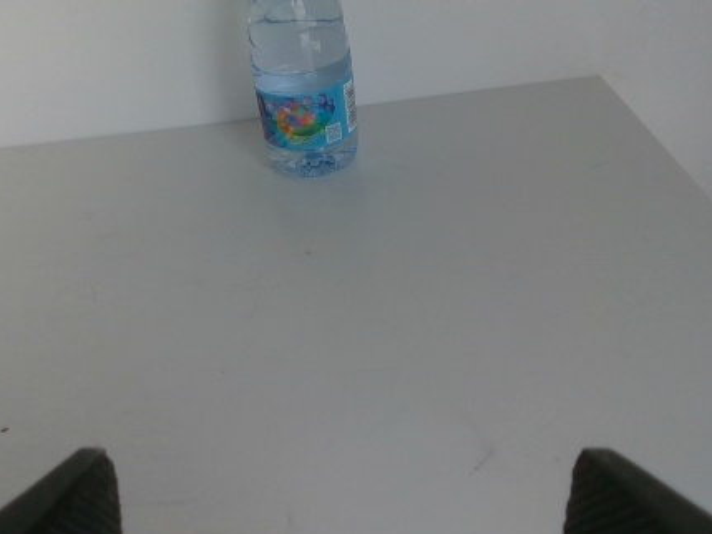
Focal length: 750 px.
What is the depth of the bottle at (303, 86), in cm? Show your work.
Real span: about 6.3 cm
Endpoints: (256, 91), (352, 81)
Span in the image = sqrt((352 - 256)^2 + (91 - 81)^2) = 97 px
Depth = focal length * real span / span in the image = 750 * 6.3 / 97 = 48.7 cm
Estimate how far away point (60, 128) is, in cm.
62.2
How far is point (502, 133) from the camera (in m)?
0.537
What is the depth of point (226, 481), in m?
0.306
